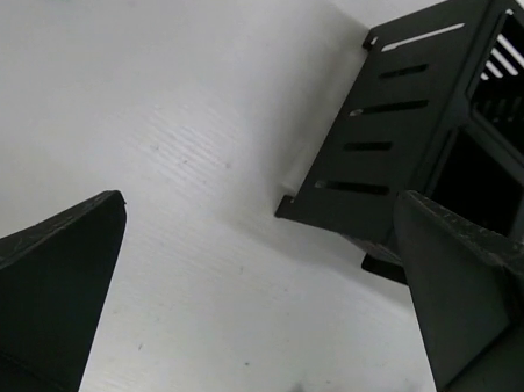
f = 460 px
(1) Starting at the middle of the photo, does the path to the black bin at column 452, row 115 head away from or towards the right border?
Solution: towards
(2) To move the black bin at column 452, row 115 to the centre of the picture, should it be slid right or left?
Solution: left
